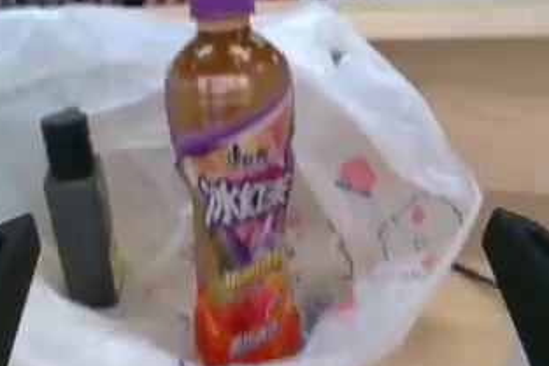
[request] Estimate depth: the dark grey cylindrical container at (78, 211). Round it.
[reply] 33 centimetres.
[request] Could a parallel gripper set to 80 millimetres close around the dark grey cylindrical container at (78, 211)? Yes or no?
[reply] Yes.
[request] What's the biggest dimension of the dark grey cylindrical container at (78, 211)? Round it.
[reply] 12 centimetres.
